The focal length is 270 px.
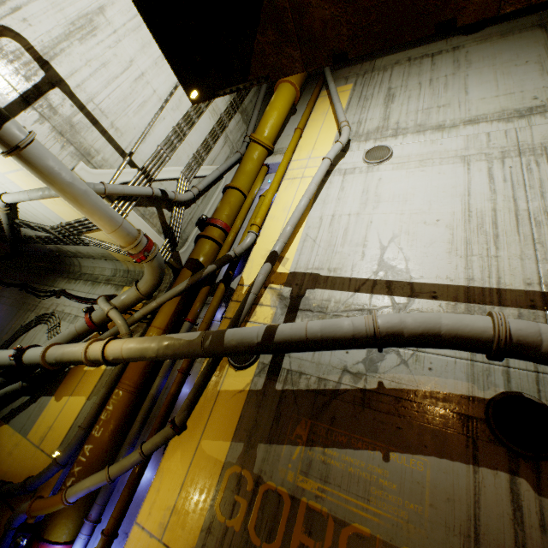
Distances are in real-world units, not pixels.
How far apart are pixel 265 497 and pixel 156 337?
3.41 meters

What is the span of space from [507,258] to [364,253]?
2549 mm

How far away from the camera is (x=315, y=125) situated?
10.1 metres

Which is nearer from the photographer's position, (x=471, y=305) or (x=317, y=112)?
(x=471, y=305)

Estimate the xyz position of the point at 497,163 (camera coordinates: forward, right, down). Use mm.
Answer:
(6281, 5113, -2522)

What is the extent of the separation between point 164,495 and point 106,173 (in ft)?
21.9

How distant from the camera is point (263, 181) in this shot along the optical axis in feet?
33.4

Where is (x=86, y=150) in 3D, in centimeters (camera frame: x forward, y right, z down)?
(589, -404, -266)

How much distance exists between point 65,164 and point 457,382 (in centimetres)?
824

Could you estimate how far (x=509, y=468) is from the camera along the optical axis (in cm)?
359

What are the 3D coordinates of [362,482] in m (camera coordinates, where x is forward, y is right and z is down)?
(4.05, 1.31, 3.08)

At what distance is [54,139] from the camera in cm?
539

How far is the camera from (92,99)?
5945 mm

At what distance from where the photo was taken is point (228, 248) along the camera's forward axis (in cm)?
830

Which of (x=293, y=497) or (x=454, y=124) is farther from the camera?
(x=454, y=124)

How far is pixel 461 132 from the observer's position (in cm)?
725

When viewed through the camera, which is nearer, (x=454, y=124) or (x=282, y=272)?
(x=282, y=272)

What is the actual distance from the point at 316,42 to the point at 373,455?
571cm

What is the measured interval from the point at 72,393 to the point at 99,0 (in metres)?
9.27

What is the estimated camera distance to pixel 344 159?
27.6ft

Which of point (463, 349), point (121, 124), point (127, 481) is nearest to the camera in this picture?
point (463, 349)

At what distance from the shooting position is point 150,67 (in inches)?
279

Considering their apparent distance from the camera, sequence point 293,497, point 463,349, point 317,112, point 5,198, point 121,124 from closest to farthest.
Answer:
1. point 463,349
2. point 293,497
3. point 121,124
4. point 5,198
5. point 317,112
